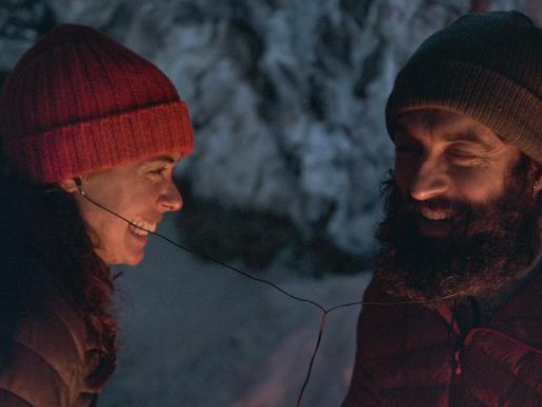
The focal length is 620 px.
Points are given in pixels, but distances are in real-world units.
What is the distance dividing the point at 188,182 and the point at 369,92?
156 cm

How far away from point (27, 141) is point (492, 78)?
1584 millimetres

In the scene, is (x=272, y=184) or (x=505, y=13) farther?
(x=272, y=184)

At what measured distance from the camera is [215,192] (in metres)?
4.39

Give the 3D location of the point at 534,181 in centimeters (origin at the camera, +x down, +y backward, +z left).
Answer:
(-8, -224, -95)

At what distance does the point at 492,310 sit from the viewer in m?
2.21

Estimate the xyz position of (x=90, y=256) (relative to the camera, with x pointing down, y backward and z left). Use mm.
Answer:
(178, -2114, 610)

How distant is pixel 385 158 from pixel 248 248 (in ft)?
4.23

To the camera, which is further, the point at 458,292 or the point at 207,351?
the point at 207,351

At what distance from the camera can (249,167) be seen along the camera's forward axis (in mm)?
4451

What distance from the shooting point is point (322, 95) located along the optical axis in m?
4.64

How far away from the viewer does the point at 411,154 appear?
7.61 ft

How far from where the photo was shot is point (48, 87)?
2.08m

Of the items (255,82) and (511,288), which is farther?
(255,82)

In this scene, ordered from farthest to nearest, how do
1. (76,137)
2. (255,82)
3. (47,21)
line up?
(255,82) > (47,21) > (76,137)

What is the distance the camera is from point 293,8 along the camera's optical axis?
4514mm

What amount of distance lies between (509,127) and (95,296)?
1.51 m

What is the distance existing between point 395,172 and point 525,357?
81 cm

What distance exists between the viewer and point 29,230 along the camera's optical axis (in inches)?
77.7

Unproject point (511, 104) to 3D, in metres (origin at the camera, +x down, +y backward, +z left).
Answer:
(-0.34, -2.11, -0.82)

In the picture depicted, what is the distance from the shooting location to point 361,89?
15.6ft

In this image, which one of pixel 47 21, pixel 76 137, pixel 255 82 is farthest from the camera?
pixel 255 82

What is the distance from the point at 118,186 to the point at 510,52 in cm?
145
